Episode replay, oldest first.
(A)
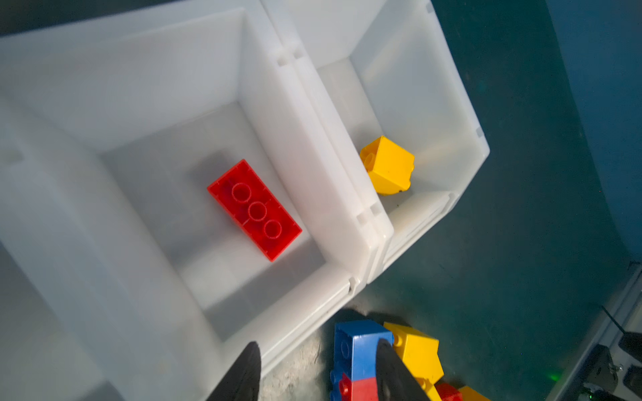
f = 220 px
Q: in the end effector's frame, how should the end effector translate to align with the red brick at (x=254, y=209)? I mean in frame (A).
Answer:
left 1.7 in, up 0.7 in
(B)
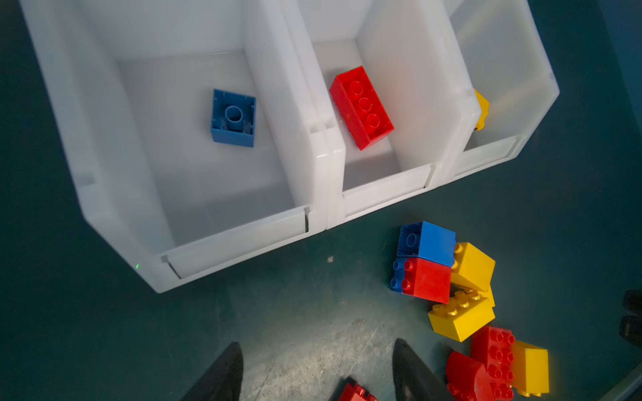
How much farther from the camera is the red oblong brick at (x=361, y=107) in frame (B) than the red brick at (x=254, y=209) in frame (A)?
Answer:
2.0 in
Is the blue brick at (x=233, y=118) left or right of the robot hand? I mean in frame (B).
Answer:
left
